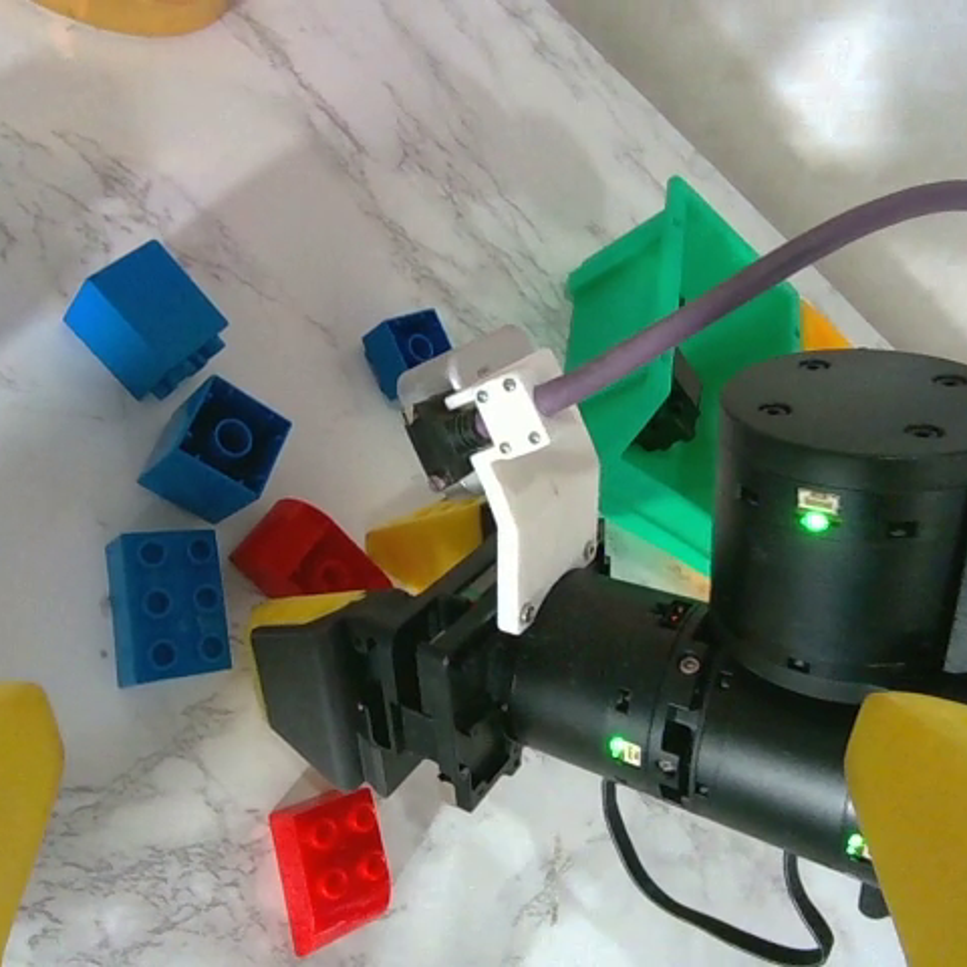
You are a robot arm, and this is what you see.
As the crow flies, the blue brick located at (137, 313) to the red lego located at (331, 857) is 192 mm.
The blue brick located at (137, 313) has a width of 43 mm.
